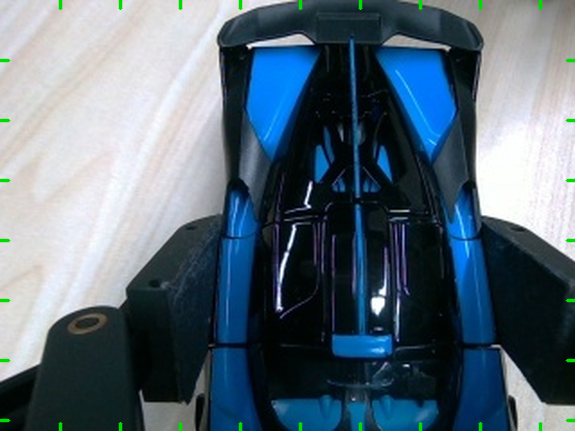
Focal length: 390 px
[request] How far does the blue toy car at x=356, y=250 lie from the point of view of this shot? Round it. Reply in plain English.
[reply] The blue toy car at x=356, y=250 sits about 8cm away.
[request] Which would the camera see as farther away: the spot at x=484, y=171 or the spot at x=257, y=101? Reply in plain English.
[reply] The spot at x=484, y=171 is more distant.
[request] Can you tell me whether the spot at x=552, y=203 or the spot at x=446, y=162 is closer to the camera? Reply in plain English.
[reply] It looks like the spot at x=446, y=162 is nearer.
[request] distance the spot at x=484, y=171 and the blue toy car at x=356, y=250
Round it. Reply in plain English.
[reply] ~7cm
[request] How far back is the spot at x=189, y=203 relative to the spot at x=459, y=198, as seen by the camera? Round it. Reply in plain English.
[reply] 5cm, approximately.
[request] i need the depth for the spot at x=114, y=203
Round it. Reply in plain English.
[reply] Approximately 13cm.
